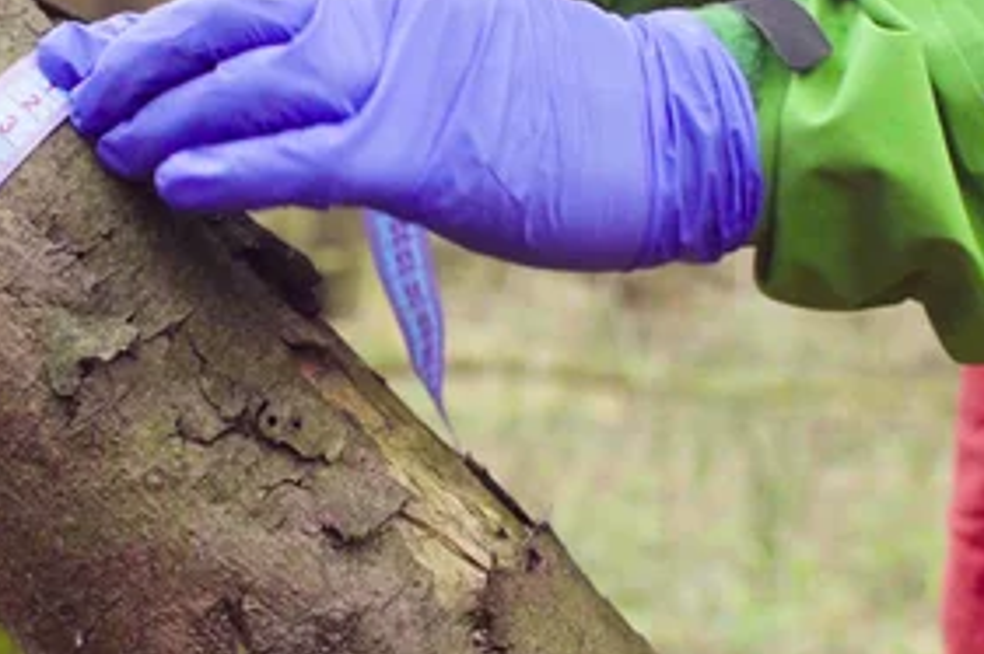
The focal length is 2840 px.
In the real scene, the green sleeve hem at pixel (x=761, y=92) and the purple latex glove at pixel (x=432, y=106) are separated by 8.2 cm, point to point.
